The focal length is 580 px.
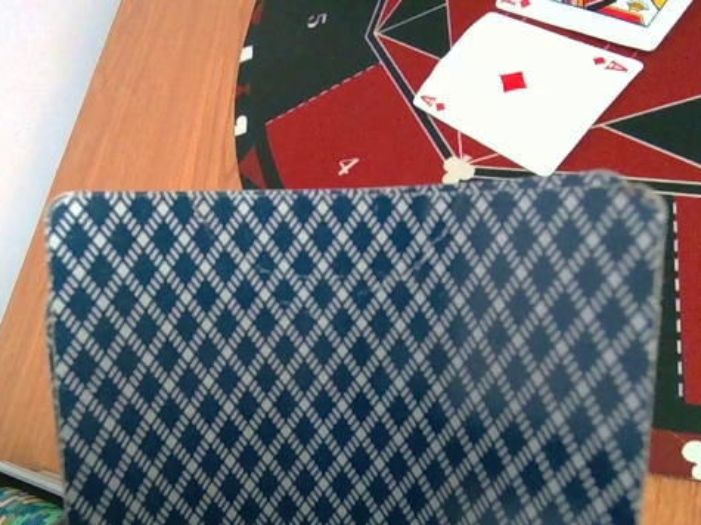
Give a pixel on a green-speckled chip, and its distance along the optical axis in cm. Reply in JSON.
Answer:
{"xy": [8, 519], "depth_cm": 28.3}

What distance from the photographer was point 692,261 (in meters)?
0.218

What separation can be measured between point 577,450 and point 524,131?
0.233 m

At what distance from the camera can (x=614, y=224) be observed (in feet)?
0.171

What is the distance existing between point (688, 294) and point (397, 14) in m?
0.214

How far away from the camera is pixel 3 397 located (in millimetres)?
390

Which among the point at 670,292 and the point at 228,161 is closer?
the point at 670,292

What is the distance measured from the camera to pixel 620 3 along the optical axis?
26.6 centimetres

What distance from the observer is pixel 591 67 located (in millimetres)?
263

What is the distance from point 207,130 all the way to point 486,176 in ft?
0.650

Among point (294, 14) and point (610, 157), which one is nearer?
point (610, 157)

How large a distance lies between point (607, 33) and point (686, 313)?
0.426 feet

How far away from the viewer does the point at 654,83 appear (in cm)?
24.9

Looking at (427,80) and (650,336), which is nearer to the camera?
(650,336)

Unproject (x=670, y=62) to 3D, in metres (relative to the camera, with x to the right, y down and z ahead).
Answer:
(0.131, -0.082, 0.250)

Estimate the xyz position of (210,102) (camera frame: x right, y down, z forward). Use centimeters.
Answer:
(-9.6, -10.9, 39.1)

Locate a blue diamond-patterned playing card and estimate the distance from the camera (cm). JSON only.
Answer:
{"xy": [354, 416], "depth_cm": 5.9}

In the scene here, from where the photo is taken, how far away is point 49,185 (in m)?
0.473

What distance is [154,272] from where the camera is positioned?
5.7cm
